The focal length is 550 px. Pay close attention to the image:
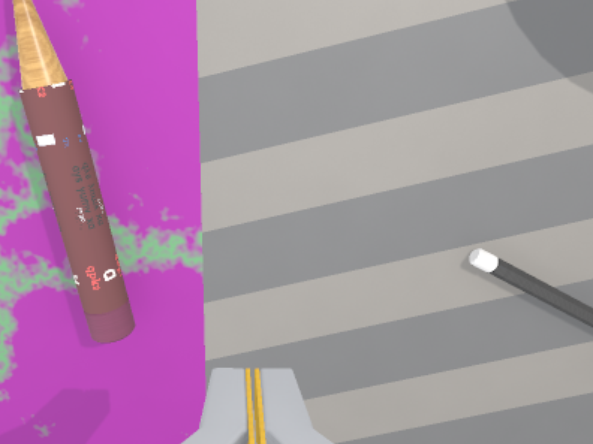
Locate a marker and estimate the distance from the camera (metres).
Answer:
[69, 174], 0.183 metres

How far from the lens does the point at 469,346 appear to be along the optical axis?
0.25 m

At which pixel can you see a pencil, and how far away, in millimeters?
(556, 298), 239 millimeters

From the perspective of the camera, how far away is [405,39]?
0.20 metres

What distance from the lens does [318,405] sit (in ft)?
0.82

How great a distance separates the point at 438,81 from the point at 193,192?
0.321ft

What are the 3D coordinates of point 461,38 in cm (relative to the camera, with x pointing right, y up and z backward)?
(5.7, 6.5, -20.5)

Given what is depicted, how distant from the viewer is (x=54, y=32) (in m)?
0.18

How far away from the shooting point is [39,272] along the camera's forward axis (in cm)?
21.1

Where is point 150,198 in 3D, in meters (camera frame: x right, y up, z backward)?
(-0.056, 0.009, -0.208)

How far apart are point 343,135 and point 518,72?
6.6cm

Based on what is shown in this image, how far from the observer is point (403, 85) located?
8.17 inches

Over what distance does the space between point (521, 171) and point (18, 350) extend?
0.21 metres

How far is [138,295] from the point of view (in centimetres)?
22.1

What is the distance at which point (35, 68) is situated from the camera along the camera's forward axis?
17.1cm

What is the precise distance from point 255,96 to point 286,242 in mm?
59
